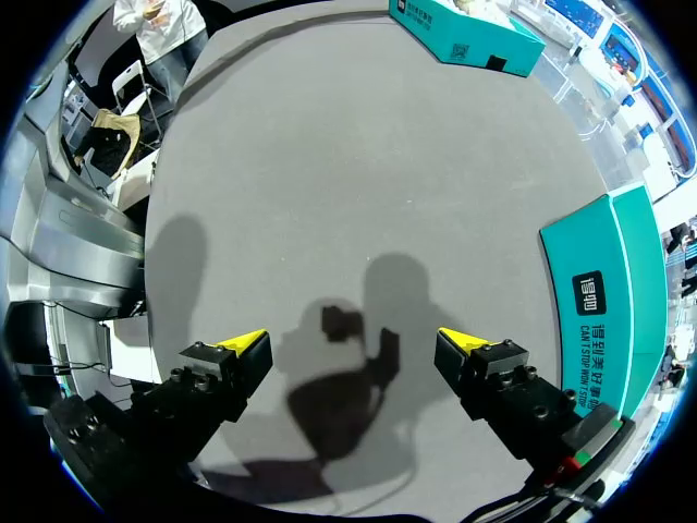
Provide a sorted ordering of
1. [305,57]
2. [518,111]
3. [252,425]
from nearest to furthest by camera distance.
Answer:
1. [252,425]
2. [518,111]
3. [305,57]

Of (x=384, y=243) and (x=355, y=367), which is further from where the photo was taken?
(x=384, y=243)

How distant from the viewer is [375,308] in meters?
0.25

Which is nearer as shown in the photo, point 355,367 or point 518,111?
point 355,367

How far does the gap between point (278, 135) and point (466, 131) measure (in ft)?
0.97

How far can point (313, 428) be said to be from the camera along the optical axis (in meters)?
0.21

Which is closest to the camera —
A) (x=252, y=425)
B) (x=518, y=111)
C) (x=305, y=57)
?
(x=252, y=425)

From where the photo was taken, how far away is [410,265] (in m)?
0.26

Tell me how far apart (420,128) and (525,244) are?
0.752 ft

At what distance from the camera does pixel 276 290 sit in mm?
254

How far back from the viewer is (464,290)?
24.9 centimetres

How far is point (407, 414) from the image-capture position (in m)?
0.22

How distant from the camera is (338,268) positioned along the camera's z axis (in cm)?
25.8

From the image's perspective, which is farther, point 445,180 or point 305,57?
point 305,57

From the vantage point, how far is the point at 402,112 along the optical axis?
31.1 centimetres

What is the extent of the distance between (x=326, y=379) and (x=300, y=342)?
0.05 m

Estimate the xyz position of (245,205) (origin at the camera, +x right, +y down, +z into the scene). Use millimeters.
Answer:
(-143, -60, 279)

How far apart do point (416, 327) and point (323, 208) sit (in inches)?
6.93

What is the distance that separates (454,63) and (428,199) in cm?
38.3

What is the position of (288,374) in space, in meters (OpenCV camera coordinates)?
(-0.075, 0.142, 0.231)

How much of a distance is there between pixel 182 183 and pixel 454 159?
42.7 centimetres

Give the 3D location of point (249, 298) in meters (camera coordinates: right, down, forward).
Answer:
(-0.123, 0.056, 0.252)

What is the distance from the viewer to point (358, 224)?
0.27 meters
